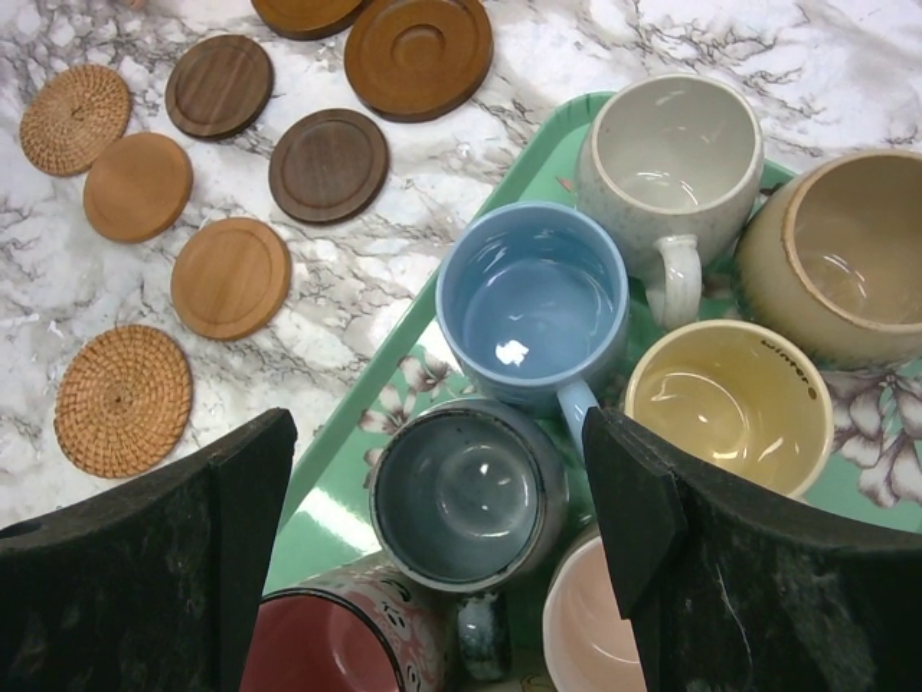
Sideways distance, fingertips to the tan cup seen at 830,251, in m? From here, 0.212 meters right.
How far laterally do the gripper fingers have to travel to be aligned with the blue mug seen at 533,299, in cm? Approximately 5.2 centimeters right.
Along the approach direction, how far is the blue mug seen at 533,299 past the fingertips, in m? About 0.164 meters along the axis.
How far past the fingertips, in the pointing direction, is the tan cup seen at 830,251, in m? About 0.155 meters along the axis.
